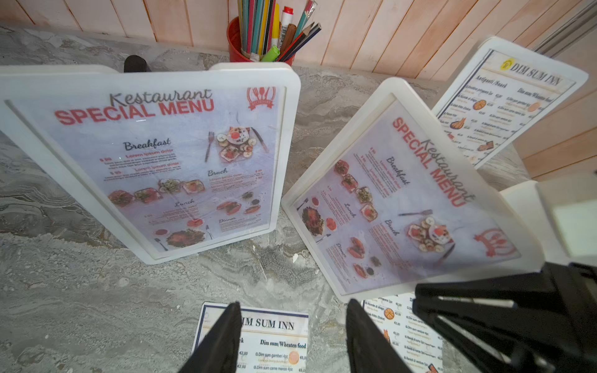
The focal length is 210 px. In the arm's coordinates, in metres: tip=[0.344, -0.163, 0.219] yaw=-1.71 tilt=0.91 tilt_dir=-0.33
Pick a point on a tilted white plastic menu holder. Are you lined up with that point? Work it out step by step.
Tilted white plastic menu holder: at (344, 142)
Where the gripper would land if it went straight down: (256, 296)
Offset right in the picture ≈ 0.060 m
Offset up in the picture ≈ 0.125 m
Picture right, in the arm's axes = (cos(yaw), sin(yaw)) = (cos(-1.71), sin(-1.71)) = (-0.139, -0.990)
Picture up, in the arm's axes = (-sin(yaw), cos(yaw)) = (0.990, -0.139)
Move = offset right · picture right + offset up · picture up = 0.060 · (-0.139, -0.990) + 0.125 · (0.990, -0.139) = (0.115, -0.077) m
Goal = tip + move = (0.344, -0.163) + (0.115, -0.077) = (0.459, -0.240) m
Length of the move = √(0.115² + (-0.077)²) = 0.138 m
Lined up (within 0.02 m)? 0.138 ≥ 0.02, so no
